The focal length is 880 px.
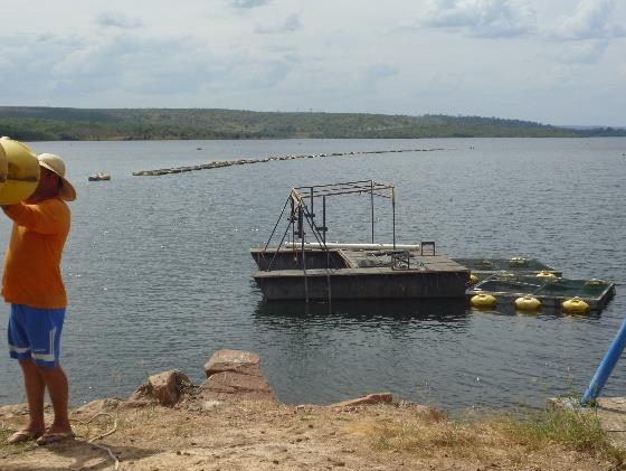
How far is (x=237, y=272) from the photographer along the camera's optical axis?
1233 inches

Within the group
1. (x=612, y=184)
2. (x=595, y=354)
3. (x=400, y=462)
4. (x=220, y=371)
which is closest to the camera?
(x=400, y=462)

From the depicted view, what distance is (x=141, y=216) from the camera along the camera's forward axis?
50576 mm

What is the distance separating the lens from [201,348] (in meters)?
20.2

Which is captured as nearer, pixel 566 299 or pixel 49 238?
pixel 49 238

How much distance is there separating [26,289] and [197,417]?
2210 mm

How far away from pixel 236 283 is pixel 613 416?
73.1 ft

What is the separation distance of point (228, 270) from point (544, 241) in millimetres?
15869

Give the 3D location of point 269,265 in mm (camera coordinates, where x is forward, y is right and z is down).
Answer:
(27978, -1377, 965)

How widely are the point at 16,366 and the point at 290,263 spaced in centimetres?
1291

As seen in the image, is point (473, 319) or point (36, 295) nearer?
point (36, 295)

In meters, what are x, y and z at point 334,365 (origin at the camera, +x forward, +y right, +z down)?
(19.36, 0.48, 2.86)

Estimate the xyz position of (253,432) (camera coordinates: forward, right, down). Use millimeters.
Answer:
(7508, -513, 1687)

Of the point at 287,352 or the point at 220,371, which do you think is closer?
the point at 220,371

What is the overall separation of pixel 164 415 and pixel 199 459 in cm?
185

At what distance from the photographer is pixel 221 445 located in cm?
701

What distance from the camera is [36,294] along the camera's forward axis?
22.2 ft

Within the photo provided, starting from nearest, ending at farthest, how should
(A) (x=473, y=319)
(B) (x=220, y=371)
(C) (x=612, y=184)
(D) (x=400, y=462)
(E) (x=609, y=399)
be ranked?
(D) (x=400, y=462), (E) (x=609, y=399), (B) (x=220, y=371), (A) (x=473, y=319), (C) (x=612, y=184)

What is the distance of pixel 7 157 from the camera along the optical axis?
5.37 m

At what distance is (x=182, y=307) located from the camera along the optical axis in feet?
81.1

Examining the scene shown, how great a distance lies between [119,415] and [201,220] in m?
39.7

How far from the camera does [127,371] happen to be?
17785 mm

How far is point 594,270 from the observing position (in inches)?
1252
